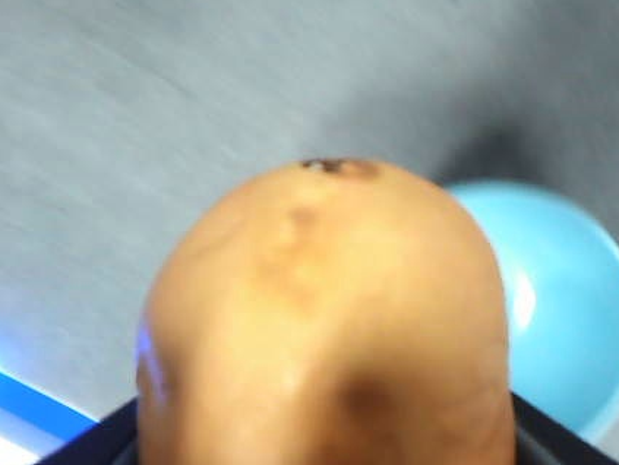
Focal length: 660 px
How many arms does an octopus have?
An octopus has eight arms.

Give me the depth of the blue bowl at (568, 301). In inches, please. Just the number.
11.3

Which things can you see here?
A rounded orange-brown object, a light blue bowl, a grey surface and a bright blue strip are in view.

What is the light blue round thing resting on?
A grey surface

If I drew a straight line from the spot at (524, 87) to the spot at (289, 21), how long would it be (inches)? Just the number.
4.3

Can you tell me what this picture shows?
It is a blurry close-up of a smooth, rounded tan object with dark marks, held above a grey surface with a light blue round dish nearby.

